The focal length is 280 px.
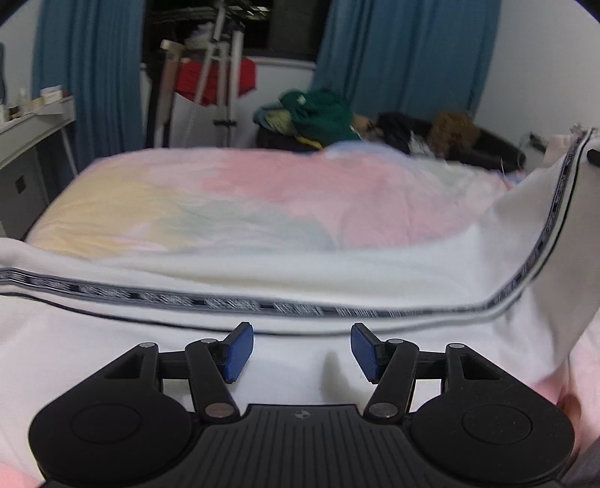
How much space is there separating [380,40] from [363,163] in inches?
58.14

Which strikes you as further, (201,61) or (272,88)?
(272,88)

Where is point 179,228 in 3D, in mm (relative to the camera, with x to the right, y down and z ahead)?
(-176, -50, 365)

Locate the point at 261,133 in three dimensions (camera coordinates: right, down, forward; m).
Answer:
(-0.250, -0.744, 1.481)

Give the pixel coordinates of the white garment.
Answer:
(285,379)

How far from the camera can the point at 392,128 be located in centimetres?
142.6

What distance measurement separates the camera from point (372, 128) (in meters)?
1.512

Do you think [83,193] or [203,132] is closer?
[83,193]

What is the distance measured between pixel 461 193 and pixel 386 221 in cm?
33.4

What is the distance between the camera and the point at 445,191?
0.622 metres

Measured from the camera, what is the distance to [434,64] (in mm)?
1489

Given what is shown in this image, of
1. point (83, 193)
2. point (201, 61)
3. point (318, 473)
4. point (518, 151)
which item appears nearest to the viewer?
point (318, 473)

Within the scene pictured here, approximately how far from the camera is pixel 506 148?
1.470 metres

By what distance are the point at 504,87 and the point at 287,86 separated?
1.648 metres

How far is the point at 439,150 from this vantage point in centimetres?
169.9

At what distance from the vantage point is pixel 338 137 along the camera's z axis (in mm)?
1330

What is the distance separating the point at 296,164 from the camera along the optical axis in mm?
582

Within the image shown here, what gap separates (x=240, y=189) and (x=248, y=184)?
2.5 centimetres
